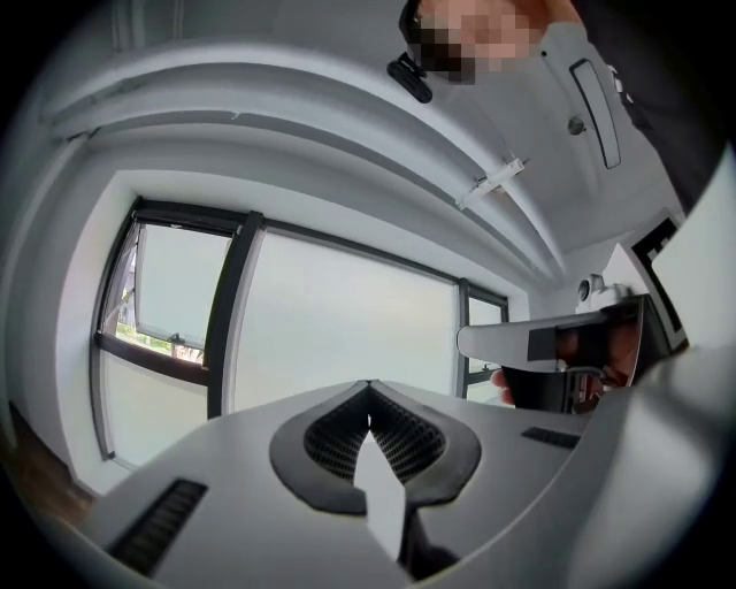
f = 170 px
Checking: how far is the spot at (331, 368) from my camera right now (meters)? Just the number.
0.907
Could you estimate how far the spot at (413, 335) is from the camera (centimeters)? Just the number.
116.8
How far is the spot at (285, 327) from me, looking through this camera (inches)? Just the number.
33.3
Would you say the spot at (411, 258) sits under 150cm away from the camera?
yes
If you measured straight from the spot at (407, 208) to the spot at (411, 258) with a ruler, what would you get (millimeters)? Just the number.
353
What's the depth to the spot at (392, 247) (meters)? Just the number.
1.046
